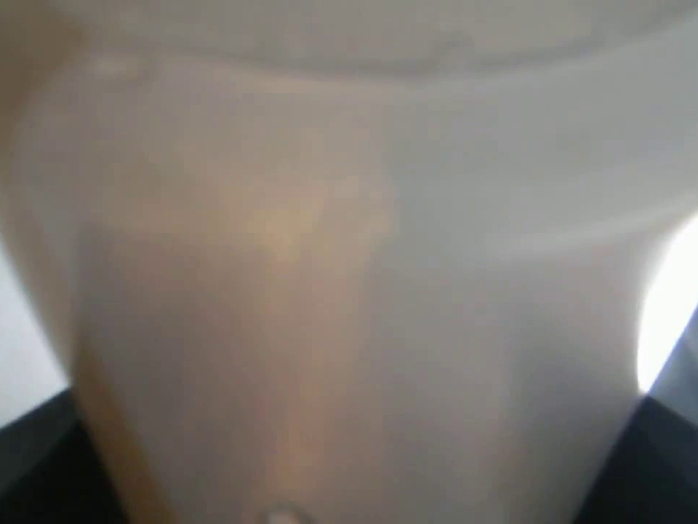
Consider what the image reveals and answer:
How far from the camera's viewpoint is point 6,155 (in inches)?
9.87

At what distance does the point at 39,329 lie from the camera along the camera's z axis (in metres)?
0.309

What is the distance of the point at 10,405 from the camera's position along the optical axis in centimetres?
30.4

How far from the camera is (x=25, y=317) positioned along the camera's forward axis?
0.300 meters

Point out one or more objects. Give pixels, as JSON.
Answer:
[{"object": "squeeze bottle", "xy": [347, 291]}]

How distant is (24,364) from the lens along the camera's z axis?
1.003 ft
